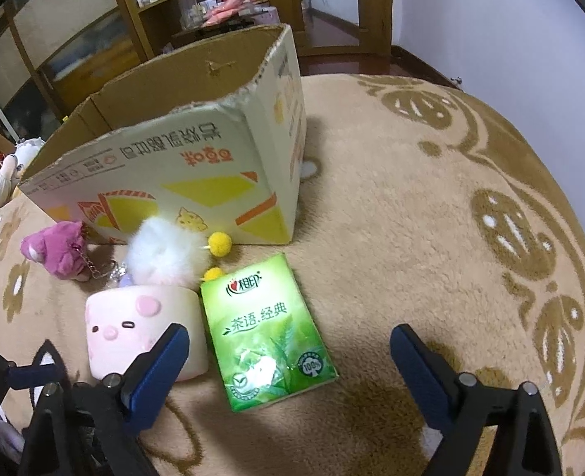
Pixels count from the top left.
Camera-to-spot at pixel (163, 171) range (cm)? Return JSON.
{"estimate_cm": 11.6}

ok so the spot at pixel (192, 65) and the spot at pixel (248, 112), which one is further away from the camera in this shot
Return JSON.
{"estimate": "spot at pixel (192, 65)"}

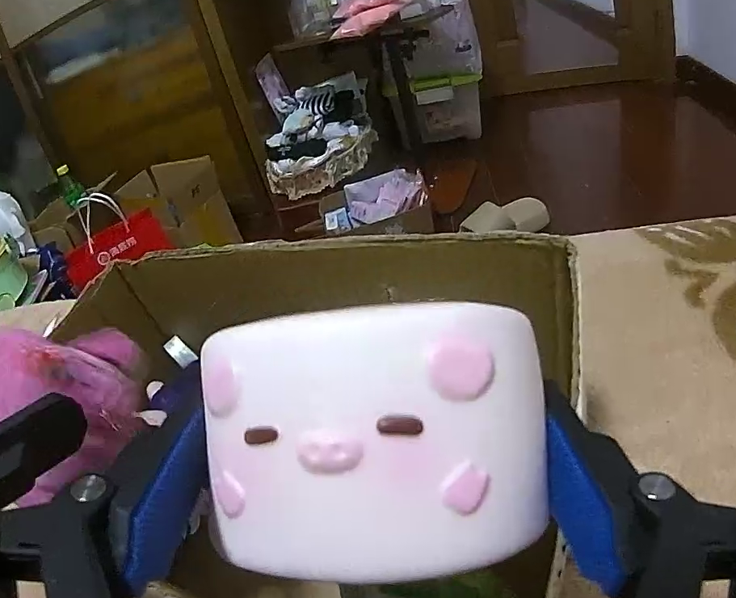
Camera-to-spot at pixel (515, 530) range (cm)? Return JSON.
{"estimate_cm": 8.4}

ok so the spot at pixel (620, 501) and the spot at pixel (279, 190), which one is further away from the camera in this shot
Return JSON.
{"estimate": "spot at pixel (279, 190)"}

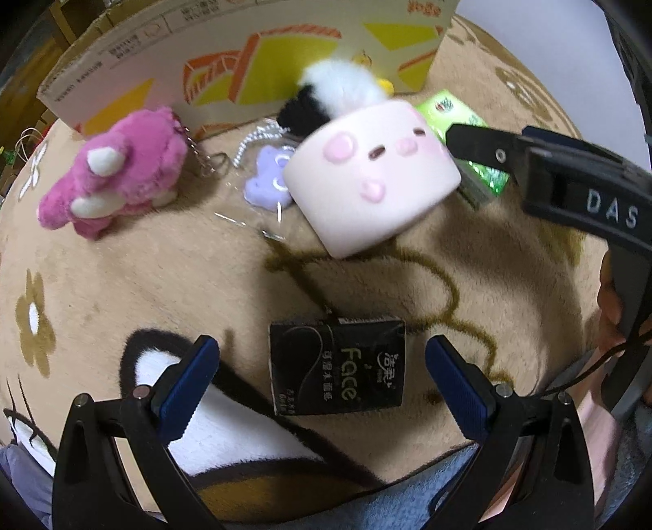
Camera-to-spot at pixel (258, 177) range (cm)? Return JSON.
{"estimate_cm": 13.5}

ok so the spot at pixel (454, 93) and the spot at pixel (186, 126), which one is further away from the camera in this shot
Return JSON.
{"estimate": "spot at pixel (454, 93)"}

